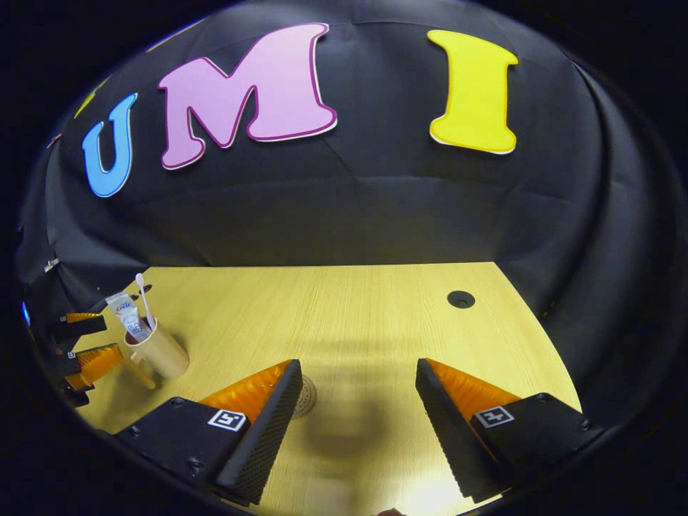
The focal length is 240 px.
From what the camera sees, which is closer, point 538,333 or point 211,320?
point 538,333

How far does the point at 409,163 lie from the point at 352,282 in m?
0.285

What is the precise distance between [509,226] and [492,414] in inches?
18.76

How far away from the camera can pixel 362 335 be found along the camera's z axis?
34.0 centimetres

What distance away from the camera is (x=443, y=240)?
1.490ft

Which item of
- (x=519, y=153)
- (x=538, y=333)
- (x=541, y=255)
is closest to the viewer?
(x=538, y=333)

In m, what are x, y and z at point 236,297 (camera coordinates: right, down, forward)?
(-0.236, 0.094, 0.460)

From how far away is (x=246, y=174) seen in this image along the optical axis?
37.1 cm

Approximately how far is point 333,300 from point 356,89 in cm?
41.9

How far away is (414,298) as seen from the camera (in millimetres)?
406

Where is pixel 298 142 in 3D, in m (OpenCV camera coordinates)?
(-0.076, -0.214, 0.329)

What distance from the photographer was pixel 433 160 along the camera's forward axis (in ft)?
1.108

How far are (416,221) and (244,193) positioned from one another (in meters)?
0.339

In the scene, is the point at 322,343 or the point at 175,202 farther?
the point at 175,202

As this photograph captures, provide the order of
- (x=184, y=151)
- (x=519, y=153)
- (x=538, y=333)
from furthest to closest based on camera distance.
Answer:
1. (x=184, y=151)
2. (x=519, y=153)
3. (x=538, y=333)

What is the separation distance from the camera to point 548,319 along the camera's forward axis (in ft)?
1.311

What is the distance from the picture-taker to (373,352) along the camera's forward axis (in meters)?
0.305

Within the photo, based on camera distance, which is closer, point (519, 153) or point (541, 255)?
point (519, 153)

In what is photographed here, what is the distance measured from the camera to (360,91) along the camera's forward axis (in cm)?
26.6

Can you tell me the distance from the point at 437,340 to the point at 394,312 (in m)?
0.096

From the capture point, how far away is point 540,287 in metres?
0.423

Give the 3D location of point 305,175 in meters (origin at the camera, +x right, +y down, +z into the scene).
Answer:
(-0.068, -0.162, 0.376)

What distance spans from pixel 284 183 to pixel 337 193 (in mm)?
97
